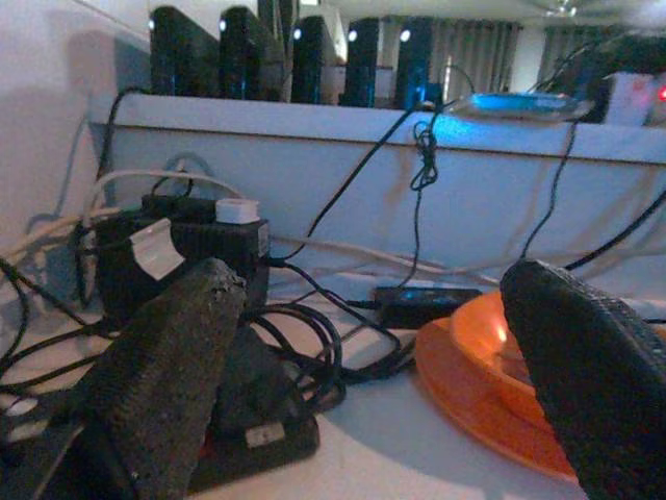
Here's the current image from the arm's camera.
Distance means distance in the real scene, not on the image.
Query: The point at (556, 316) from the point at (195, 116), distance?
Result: The point at (556, 316) and the point at (195, 116) are 19.7 inches apart.
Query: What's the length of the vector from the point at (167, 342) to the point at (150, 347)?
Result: Measured in 3D, the distance from the point at (167, 342) to the point at (150, 347) is 0.1 inches.
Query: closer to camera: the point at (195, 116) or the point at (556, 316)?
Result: Of the point at (195, 116) and the point at (556, 316), the camera is closer to the point at (556, 316).
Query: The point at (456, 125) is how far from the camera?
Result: The point at (456, 125) lies at roughly 18.6 inches from the camera.
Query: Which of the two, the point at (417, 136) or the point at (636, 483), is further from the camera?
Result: Comparing the point at (636, 483) and the point at (417, 136), the more distant object is the point at (417, 136).
